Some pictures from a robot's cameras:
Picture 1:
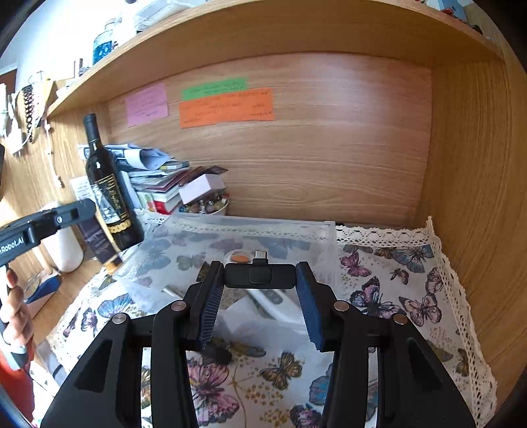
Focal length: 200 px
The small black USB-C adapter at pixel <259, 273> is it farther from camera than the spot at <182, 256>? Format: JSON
{"result": false}

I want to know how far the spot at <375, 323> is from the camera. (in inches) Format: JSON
{"result_in": 2.6}

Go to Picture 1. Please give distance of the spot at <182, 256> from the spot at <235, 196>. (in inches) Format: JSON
{"result_in": 7.2}

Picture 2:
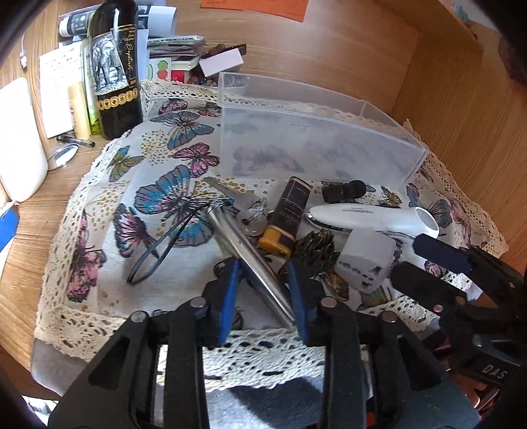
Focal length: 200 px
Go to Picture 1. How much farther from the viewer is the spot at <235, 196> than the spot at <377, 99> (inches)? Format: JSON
{"result_in": 7.1}

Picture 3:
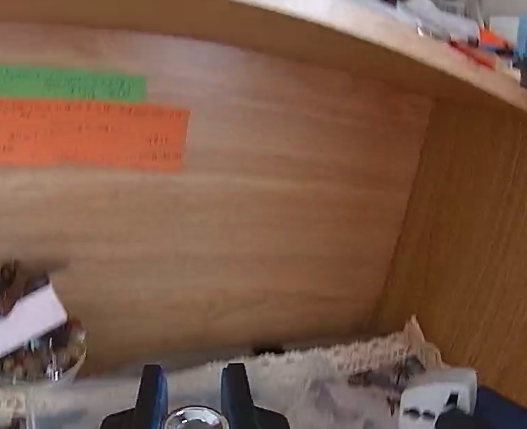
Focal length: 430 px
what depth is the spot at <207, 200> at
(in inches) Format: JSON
{"result_in": 16.9}

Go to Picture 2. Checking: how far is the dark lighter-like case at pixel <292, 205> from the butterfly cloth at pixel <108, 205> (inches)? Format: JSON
{"result_in": 5.8}

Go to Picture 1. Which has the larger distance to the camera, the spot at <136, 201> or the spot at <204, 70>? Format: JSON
{"result": "spot at <136, 201>"}

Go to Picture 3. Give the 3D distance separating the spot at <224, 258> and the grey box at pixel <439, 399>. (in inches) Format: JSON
{"result_in": 12.4}

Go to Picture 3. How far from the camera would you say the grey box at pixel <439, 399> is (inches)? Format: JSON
{"result_in": 7.0}

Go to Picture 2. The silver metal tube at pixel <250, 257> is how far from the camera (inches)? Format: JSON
{"result_in": 4.8}

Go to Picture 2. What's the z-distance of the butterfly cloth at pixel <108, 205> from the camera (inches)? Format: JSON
{"result_in": 4.8}

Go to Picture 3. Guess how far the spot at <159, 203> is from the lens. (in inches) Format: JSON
{"result_in": 16.0}

